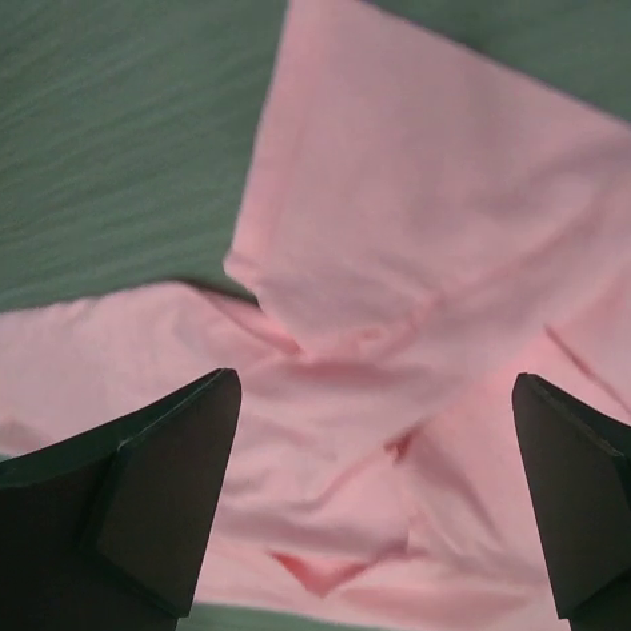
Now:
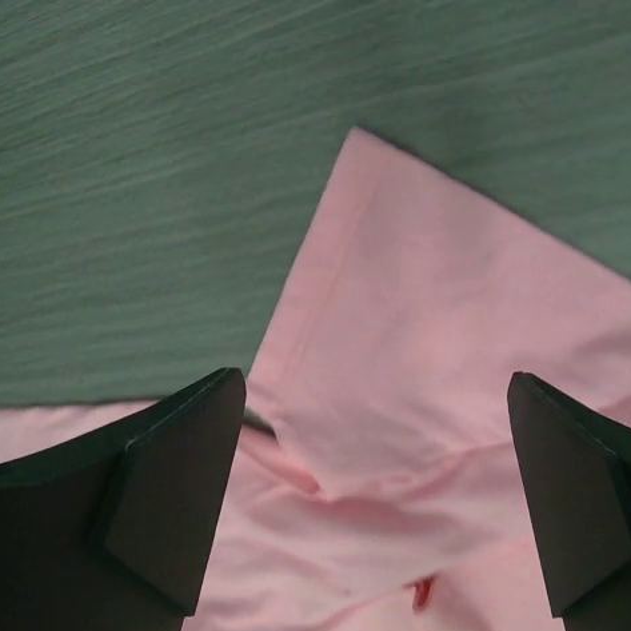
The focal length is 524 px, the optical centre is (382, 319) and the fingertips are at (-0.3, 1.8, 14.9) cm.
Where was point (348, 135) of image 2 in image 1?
out of view
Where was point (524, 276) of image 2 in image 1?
[473, 108]
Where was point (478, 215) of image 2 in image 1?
[424, 49]
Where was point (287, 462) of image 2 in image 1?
[270, 327]
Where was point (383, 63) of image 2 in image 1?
out of view
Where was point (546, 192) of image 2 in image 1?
[484, 14]
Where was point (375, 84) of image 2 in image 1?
out of view
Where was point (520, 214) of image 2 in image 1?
[463, 42]
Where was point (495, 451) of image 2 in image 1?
[460, 297]
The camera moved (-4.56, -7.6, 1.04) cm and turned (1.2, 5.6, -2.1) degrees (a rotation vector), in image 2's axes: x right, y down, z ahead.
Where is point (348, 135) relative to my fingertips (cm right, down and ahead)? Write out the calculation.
In image 1: out of view, so can't triangulate
Estimated depth ~ 24.7 cm
Right of the camera = (x - centre x) * depth / focal length = (348 - 382) * 24.7 / 524 = -1.6 cm
Down from the camera = (y - centre y) * depth / focal length = (135 - 319) * 24.7 / 524 = -8.7 cm
Offset = (right, down, depth) - fingertips = (-1.6, -8.7, 24.7) - (-0.3, 1.8, 14.9) = (-1.3, -10.5, 9.8) cm
Would the fingertips close on that exact spot? no
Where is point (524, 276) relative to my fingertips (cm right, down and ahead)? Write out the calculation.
In image 1: (473, 108)
Lens distortion: small
With the camera's turn undone = (473, 108) rotated by (-1.2, -5.6, 2.1) degrees = (428, 126)
Shift in y = 126 - 276 = -150 px
Pixels from centre = 126 - 319 = -193 px
Depth = (focal length * move down - pixels from centre * move ahead) / shift = (524 * (-7.6) - (-193) * 1.04) / (-150) = (-3982.4 - (-200.72)) / (-150) = -3781.68 / (-150) = 25.2 cm
Right of the camera = (x - centre x) * depth / focal length = (524 - 382) * 25.2 / 524 = 6.8 cm
Down from the camera = (y - centre y) * depth / focal length = (276 - 319) * 25.2 / 524 = -2.1 cm
Offset = (right, down, depth) - fingertips = (6.8, -2.1, 25.2) - (-0.3, 1.8, 14.9) = (7.1, -3.9, 10.3) cm
Would the fingertips close on that exact spot? no
